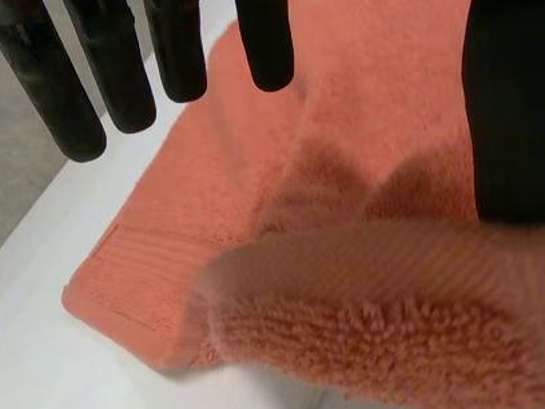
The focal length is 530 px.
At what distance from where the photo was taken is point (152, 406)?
0.247 metres

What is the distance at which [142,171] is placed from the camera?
0.449 metres

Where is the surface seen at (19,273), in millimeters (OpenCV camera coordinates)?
(-259, 70, 527)

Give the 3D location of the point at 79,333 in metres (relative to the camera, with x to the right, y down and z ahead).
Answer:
(-0.131, 0.087, 0.348)

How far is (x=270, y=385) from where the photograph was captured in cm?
20.1

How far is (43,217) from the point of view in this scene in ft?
1.930

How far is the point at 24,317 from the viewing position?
0.439 meters

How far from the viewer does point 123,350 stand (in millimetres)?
296

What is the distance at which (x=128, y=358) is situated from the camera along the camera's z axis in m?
0.288

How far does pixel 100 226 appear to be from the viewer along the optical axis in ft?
1.444

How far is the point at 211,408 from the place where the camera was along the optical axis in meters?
0.217
